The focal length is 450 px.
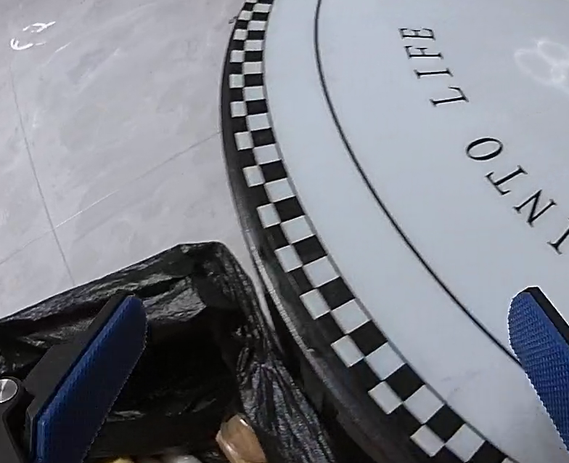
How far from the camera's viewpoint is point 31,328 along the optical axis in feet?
1.296

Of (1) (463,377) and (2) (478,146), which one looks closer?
(1) (463,377)

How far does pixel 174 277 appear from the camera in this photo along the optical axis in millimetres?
402

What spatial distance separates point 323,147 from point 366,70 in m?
0.068

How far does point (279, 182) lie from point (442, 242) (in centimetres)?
8.2

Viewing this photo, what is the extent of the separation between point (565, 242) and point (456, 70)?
0.129 meters

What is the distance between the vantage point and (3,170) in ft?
2.560

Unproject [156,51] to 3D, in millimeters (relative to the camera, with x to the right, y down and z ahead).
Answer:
(-296, -393, 927)

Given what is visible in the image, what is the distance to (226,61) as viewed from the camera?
0.270 m

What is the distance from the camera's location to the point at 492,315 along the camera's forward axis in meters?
0.175

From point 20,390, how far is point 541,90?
0.300 meters

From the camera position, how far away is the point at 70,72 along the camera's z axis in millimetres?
918

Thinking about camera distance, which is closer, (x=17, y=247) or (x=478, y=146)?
(x=478, y=146)

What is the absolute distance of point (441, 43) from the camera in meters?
0.268

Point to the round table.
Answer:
(546, 117)

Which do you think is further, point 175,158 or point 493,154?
point 175,158

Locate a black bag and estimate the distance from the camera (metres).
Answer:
(154,280), 0.401 metres

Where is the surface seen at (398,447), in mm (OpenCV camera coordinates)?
(41, 83, 153)

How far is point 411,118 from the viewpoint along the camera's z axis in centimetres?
23.4
